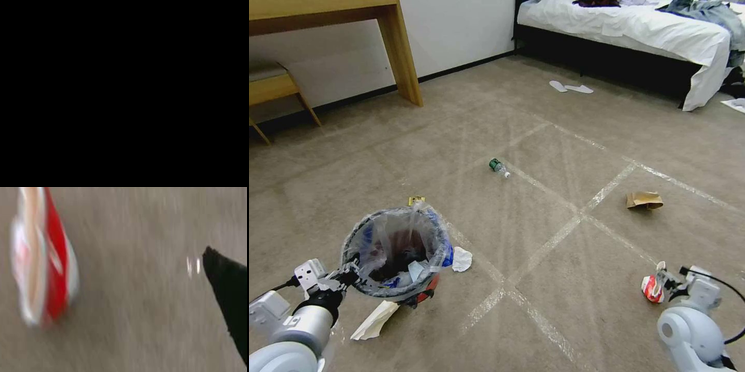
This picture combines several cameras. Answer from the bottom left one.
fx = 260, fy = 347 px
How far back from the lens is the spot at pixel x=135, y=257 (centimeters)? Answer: 35.5
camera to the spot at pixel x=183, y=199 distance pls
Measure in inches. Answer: 16.6
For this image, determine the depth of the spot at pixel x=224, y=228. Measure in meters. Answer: 0.432
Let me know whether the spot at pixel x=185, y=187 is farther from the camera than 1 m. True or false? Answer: False
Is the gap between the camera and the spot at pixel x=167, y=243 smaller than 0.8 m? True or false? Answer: True
